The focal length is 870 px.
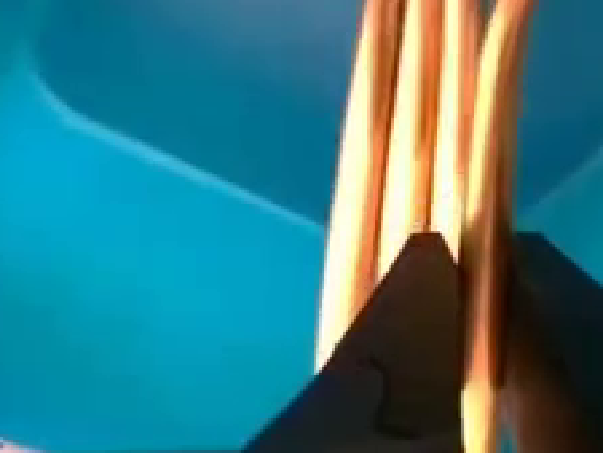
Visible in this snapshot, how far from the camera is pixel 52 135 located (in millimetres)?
191

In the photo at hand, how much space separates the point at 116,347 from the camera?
0.183 m

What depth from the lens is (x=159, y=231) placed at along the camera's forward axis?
7.76 inches

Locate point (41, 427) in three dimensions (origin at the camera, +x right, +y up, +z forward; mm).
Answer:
(-46, -35, 168)

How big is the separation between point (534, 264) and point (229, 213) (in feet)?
0.398

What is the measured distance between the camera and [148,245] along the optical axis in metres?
0.195

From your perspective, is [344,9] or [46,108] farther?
[46,108]

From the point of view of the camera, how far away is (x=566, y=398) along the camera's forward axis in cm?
7.3

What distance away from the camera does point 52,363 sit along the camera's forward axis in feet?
0.576

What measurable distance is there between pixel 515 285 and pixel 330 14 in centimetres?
8.3

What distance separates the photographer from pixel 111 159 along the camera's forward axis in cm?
19.6

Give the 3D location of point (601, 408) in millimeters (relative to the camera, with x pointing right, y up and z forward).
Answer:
(22, -13, 64)

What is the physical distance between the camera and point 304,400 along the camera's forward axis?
0.067 metres

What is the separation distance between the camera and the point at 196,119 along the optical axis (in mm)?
188

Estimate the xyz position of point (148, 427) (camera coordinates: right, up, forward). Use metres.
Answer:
(-0.028, -0.038, 0.177)

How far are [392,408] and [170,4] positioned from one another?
0.116m

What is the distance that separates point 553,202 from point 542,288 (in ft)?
0.334

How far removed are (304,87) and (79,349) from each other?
6.7 cm

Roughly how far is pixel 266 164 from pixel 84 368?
0.056 meters
